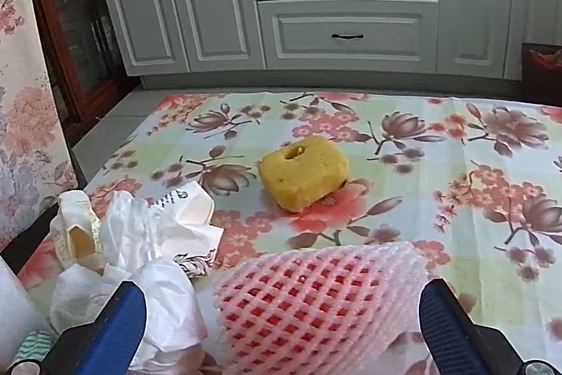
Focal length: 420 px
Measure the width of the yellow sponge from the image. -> 2.8 in
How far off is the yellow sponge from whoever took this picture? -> 13.4 in
